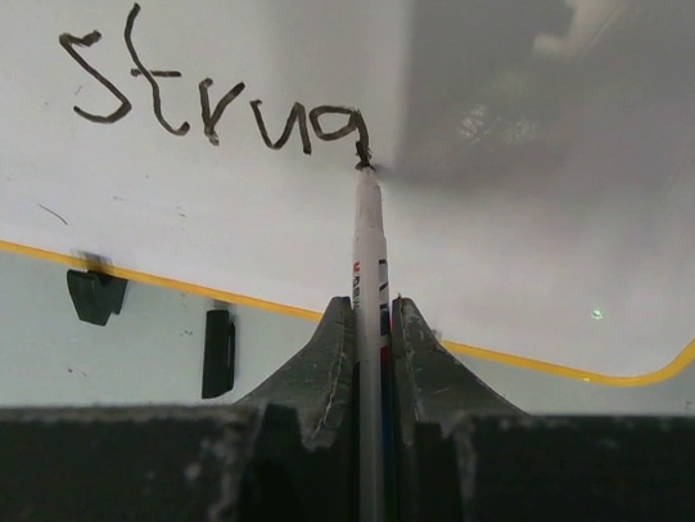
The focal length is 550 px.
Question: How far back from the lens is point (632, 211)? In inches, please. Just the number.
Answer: 6.6

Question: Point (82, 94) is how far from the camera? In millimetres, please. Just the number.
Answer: 187

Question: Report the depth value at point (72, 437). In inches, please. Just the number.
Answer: 1.4

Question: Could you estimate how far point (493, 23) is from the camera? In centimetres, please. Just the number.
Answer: 13.7

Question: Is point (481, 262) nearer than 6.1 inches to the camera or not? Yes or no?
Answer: No

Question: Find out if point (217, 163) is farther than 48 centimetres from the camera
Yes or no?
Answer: No

